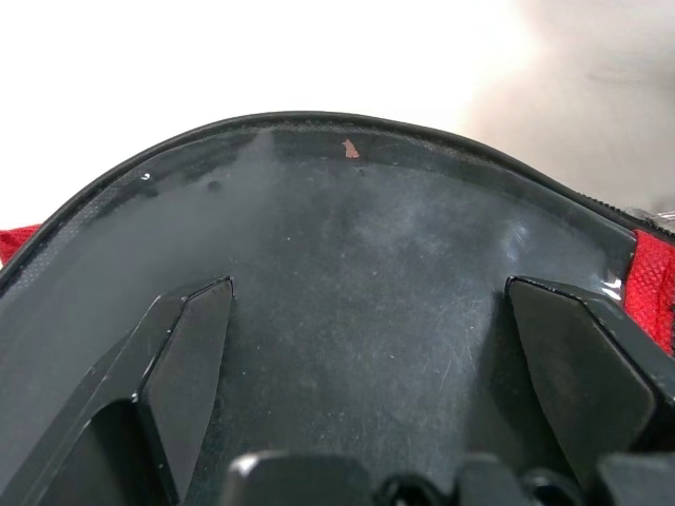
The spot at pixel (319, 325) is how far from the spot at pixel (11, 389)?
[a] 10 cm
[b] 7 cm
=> b
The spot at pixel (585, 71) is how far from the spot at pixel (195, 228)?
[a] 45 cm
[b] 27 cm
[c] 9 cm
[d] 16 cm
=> d
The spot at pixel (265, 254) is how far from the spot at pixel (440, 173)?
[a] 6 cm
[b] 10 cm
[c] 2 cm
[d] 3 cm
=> a
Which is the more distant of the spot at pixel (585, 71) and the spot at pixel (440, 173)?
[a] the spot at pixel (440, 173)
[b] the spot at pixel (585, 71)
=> b
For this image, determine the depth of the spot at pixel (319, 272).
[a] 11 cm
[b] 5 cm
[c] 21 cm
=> a
